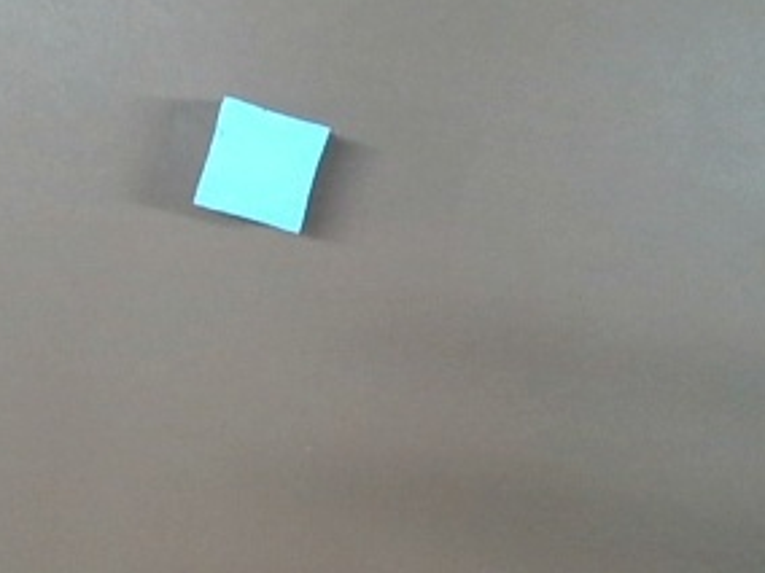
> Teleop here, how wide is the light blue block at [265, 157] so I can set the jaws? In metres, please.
0.057 m
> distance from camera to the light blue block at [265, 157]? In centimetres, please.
55.5 cm
